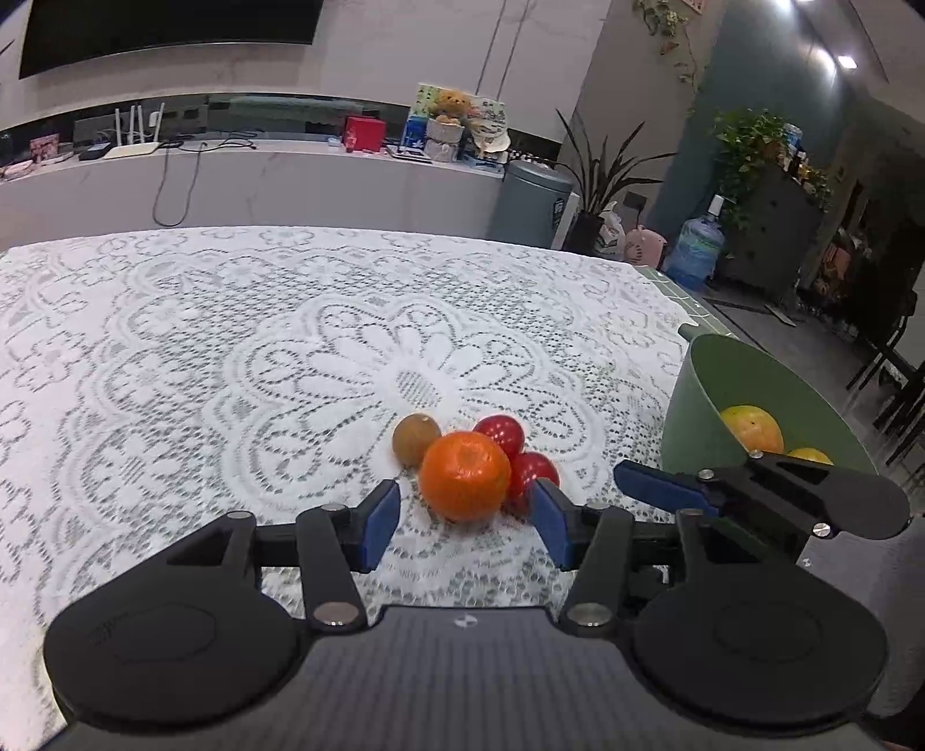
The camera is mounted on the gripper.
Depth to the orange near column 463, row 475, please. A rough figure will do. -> I'd estimate 19 centimeters.
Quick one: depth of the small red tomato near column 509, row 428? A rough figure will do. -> The small red tomato near column 509, row 428 sits about 23 centimeters away.
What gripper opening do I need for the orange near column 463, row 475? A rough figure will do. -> Close to 4 centimeters.
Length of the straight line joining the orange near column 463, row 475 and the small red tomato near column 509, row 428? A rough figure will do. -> roughly 5 centimeters
